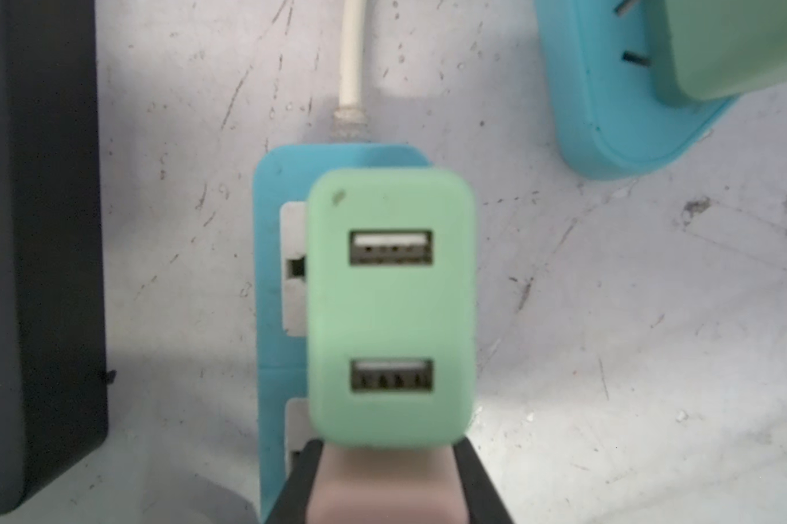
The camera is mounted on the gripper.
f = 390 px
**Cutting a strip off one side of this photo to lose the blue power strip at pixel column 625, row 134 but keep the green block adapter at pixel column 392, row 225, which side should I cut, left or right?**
Right.

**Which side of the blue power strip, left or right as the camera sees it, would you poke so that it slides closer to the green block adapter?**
Right.

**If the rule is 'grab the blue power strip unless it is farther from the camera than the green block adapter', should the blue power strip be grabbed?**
No.

